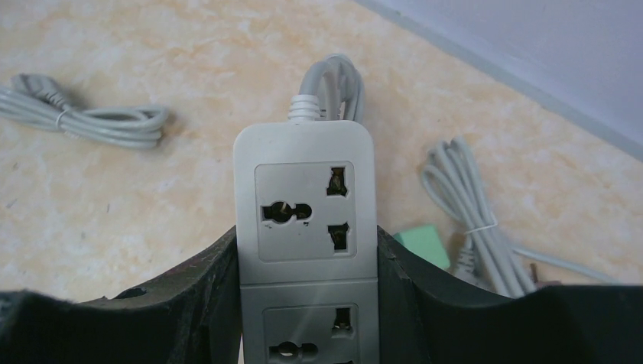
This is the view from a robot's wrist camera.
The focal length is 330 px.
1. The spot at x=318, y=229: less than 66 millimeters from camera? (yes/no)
No
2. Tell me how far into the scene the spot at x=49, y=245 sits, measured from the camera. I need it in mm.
297 millimeters
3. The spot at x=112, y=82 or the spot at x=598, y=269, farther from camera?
The spot at x=112, y=82
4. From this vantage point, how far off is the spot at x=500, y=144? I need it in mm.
333 millimeters
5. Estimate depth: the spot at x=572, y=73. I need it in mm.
338 millimeters
